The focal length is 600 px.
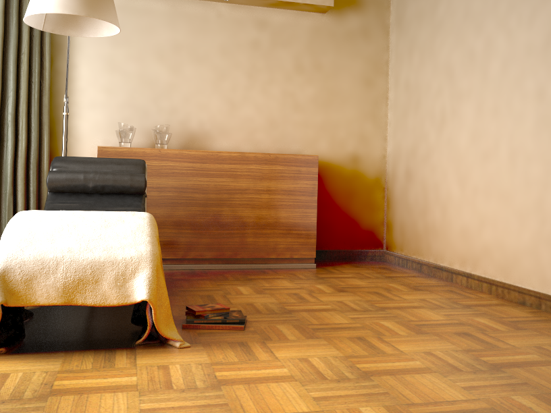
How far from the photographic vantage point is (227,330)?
107 inches

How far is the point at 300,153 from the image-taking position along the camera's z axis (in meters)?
5.13

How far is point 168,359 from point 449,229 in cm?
264

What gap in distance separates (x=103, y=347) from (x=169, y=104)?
2828mm

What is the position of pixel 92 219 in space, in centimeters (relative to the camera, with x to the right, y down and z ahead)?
(-79, 6, 262)

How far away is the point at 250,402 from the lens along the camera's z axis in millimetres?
1844

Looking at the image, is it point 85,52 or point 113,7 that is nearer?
point 113,7

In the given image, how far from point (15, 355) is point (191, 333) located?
2.32 feet

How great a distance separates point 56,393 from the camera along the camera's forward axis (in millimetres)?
1891

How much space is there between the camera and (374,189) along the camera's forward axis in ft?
17.4

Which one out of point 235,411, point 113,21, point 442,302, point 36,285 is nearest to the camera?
point 235,411

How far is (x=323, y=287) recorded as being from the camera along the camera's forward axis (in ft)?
12.8

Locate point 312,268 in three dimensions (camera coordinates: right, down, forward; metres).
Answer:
(0.30, 0.49, 4.75)

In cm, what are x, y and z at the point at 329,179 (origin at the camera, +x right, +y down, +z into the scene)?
(48, -24, 521)

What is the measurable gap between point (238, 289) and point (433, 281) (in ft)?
4.69

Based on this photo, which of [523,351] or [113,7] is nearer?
[523,351]

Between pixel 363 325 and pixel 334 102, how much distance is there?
2.76 metres

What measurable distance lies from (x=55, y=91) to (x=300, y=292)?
253 centimetres

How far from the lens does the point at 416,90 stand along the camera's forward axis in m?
4.79

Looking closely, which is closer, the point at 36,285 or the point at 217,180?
the point at 36,285

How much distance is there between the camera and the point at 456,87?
4.19 m

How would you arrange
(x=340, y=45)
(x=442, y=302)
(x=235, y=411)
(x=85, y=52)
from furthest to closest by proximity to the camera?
(x=340, y=45), (x=85, y=52), (x=442, y=302), (x=235, y=411)

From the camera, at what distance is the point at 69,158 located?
3780mm
